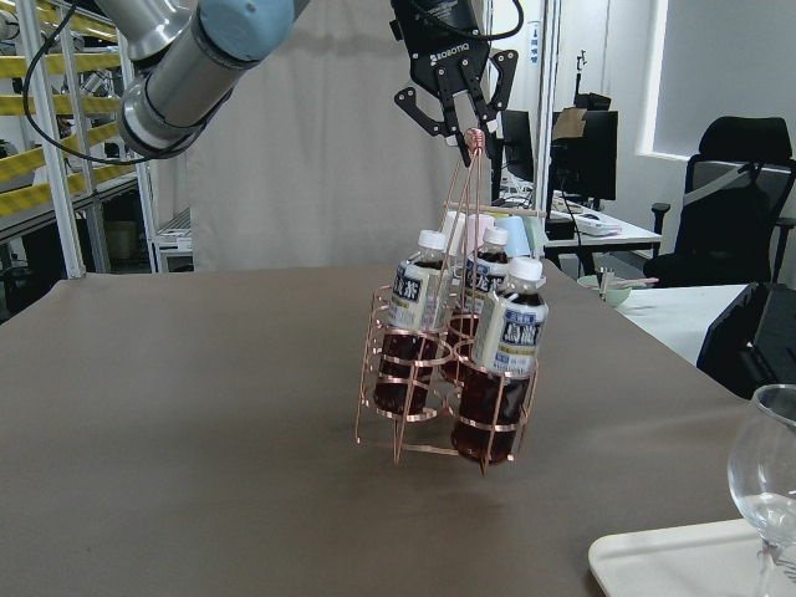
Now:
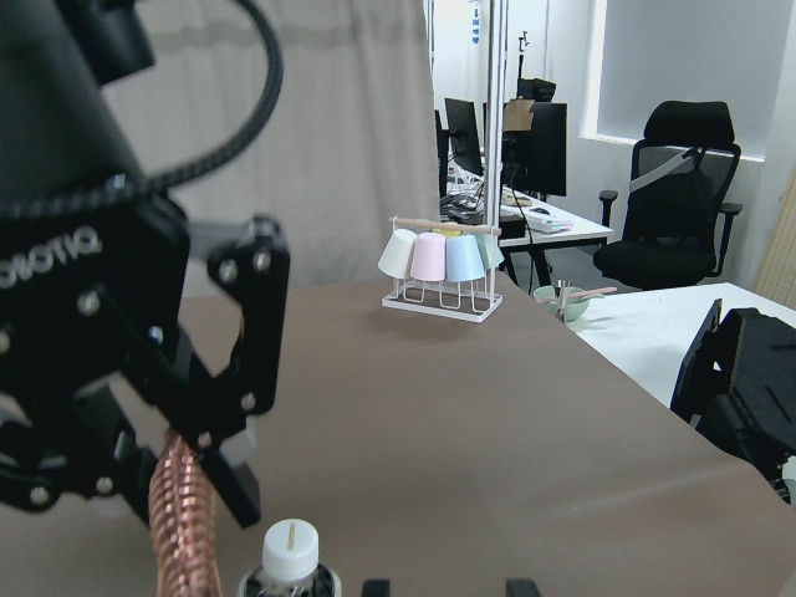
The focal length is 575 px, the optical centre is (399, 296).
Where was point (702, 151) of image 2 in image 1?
[758, 166]
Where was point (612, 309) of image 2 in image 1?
[654, 299]
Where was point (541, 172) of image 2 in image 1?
[591, 176]
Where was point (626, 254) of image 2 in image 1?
[677, 265]
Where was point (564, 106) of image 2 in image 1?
[615, 113]
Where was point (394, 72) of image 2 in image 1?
hidden
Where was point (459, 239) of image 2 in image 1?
[507, 220]
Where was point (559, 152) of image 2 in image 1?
[609, 157]
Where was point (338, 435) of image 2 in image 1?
hidden
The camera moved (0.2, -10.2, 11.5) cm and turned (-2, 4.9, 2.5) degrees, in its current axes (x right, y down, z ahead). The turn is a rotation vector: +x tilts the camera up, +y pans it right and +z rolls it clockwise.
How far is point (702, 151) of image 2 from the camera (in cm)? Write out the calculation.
In image 1: (758, 166)
Lens distortion: small
Without the rotation = (758, 166) rotated by (2, -4.9, -2.5) degrees = (690, 137)
Parallax in y = 137 - 151 = -14 px
Pixels from centre = 137 - 296 = -159 px
Depth = (focal length * move down - pixels from centre * move ahead) / parallax = (575 * (-10.2) - (-159) * 11.5) / (-14) = (-5865 - (-1828.5)) / (-14) = -4036.5 / (-14) = 288.3 cm
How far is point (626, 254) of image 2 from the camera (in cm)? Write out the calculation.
In image 1: (677, 265)
Lens distortion: small
Without the rotation = (677, 265) rotated by (2, -4.9, -2.5) degrees = (617, 236)
Parallax in y = 236 - 254 = -18 px
Pixels from centre = 236 - 296 = -60 px
Depth = (focal length * move down - pixels from centre * move ahead) / parallax = (575 * (-10.2) - (-60) * 11.5) / (-18) = (-5865 - (-690)) / (-18) = -5175 / (-18) = 287.5 cm
